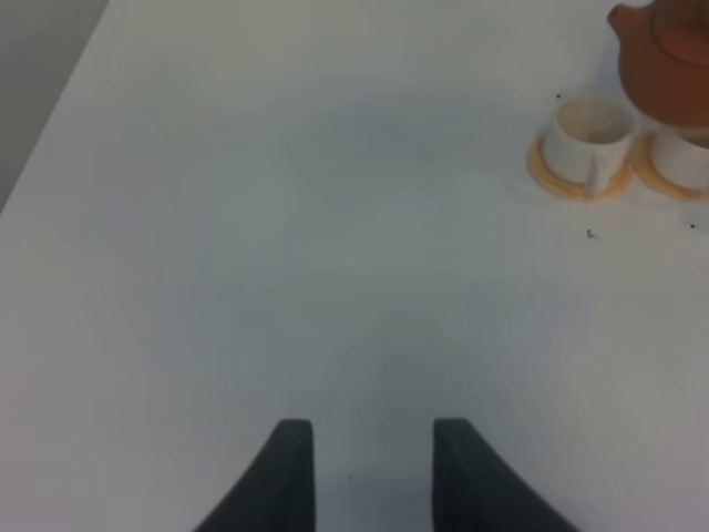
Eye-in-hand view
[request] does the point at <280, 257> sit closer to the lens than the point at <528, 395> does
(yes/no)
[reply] no
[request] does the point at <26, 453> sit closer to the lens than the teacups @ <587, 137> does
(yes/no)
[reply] yes
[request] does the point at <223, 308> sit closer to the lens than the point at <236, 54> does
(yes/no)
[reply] yes
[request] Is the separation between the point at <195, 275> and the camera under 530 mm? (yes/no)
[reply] yes
